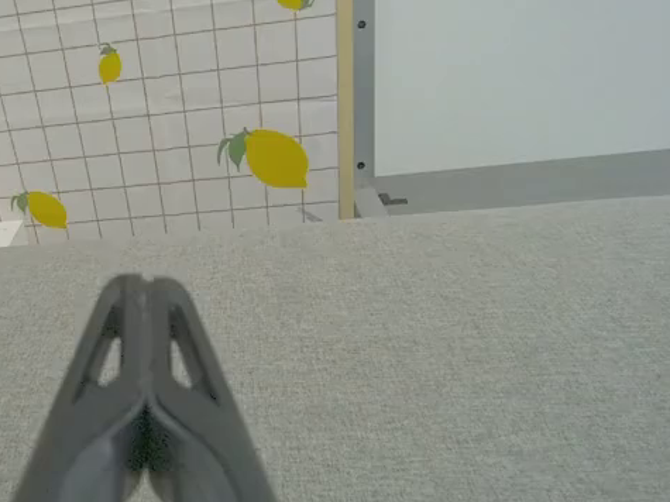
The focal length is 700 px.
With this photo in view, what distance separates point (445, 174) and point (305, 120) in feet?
1.07

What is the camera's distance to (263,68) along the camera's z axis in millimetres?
884

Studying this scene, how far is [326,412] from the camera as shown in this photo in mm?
298

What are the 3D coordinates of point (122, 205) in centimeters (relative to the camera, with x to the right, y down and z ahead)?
(-29.4, -6.4, 95.7)

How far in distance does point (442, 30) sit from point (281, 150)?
1.032 feet

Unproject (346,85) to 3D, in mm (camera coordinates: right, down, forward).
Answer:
(13, -207, 910)

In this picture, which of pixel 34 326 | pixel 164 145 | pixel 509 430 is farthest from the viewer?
pixel 164 145

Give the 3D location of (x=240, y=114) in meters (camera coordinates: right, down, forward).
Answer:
(-0.118, -0.177, 0.912)

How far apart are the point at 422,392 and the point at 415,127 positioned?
2.850 ft

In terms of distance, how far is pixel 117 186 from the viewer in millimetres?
942

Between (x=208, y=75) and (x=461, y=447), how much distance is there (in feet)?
2.28

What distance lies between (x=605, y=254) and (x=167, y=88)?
61.2cm

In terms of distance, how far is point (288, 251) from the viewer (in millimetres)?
428

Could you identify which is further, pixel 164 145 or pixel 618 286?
pixel 164 145

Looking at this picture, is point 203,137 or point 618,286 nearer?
point 618,286

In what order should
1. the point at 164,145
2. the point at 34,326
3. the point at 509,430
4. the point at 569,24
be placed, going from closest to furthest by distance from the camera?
the point at 509,430
the point at 34,326
the point at 164,145
the point at 569,24

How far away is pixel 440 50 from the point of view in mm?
1091

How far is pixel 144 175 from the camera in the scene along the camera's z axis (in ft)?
3.08

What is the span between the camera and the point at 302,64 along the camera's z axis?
2.917 feet

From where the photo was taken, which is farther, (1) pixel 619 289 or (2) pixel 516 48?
(2) pixel 516 48

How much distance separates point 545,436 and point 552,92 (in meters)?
0.93

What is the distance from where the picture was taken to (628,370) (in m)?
0.33

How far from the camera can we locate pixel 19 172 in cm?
91.2
